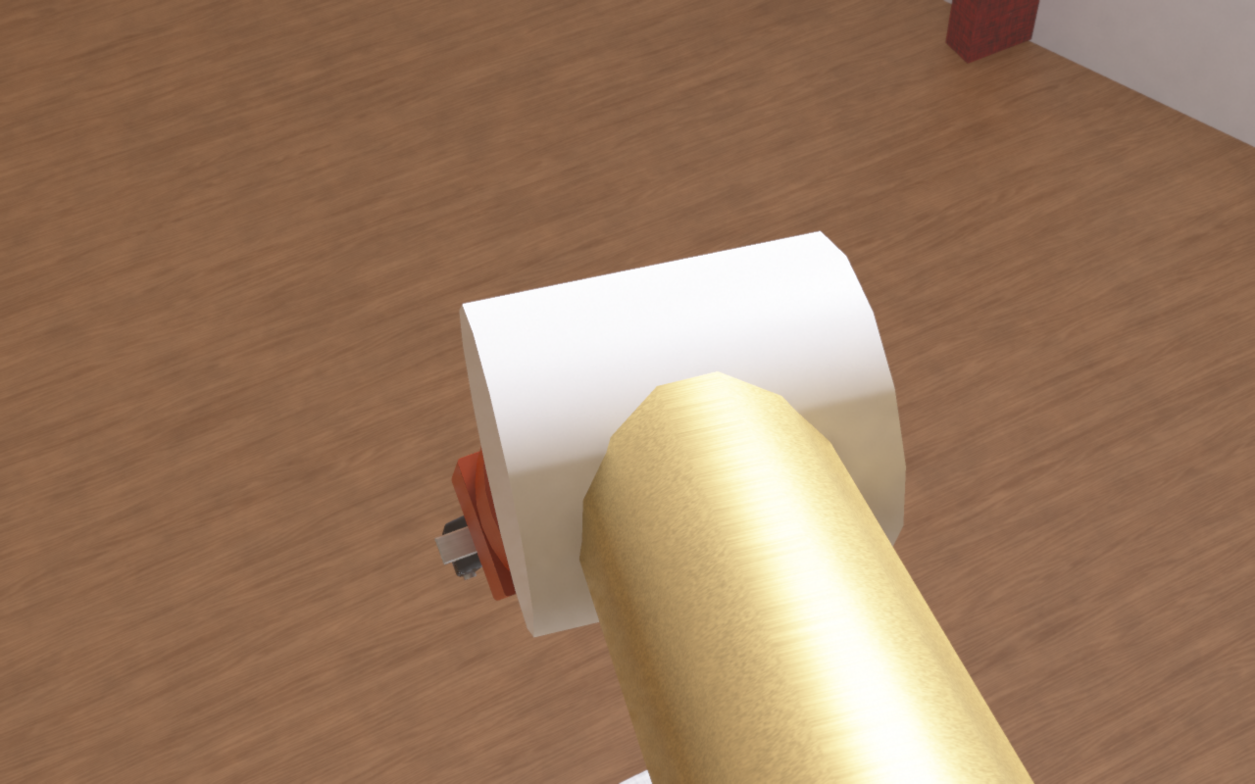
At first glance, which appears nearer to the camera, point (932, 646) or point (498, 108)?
point (932, 646)

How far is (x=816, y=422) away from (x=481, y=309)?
0.229 ft

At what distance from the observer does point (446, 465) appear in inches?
79.38

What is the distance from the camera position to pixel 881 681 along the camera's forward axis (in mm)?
236

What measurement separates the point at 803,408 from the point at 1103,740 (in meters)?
1.573

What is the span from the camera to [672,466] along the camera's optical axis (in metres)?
0.289

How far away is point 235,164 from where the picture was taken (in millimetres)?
2372

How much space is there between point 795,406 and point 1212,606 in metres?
1.697

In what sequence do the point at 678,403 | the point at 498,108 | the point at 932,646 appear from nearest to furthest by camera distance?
the point at 932,646
the point at 678,403
the point at 498,108

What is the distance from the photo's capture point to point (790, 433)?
0.976 ft

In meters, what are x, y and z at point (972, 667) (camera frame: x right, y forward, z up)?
(0.382, 1.822, -0.306)

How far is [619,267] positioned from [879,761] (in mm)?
2015

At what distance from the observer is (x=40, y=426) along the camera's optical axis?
81.39 inches

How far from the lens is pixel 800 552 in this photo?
26.3cm

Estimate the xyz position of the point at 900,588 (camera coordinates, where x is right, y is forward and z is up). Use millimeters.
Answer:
(44, 265, -32)

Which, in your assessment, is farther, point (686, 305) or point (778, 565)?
point (686, 305)

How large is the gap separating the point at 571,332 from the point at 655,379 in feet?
0.063

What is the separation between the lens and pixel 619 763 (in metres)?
1.756

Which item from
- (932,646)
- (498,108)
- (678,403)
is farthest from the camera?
(498,108)

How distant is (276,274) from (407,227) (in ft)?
0.630

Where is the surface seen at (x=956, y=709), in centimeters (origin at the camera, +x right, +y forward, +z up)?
(4.7, 23.7, -4.6)

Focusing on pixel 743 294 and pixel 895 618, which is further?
pixel 743 294

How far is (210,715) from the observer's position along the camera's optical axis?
1802 millimetres
